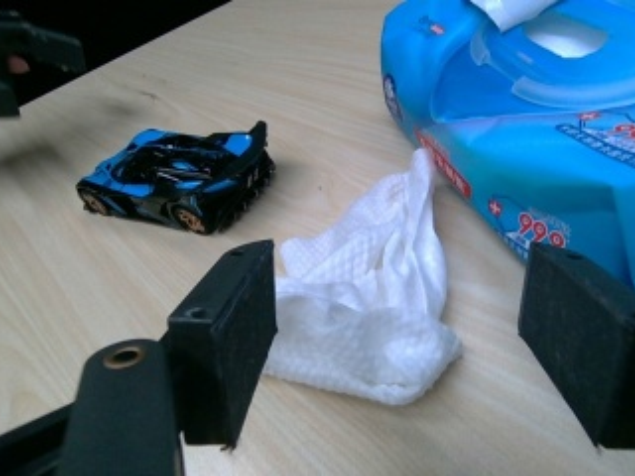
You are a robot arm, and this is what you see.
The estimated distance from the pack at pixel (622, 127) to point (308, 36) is 374 mm.
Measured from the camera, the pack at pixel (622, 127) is 131 mm away.
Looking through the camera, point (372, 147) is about 266 mm away.
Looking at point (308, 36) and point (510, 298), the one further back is point (308, 36).
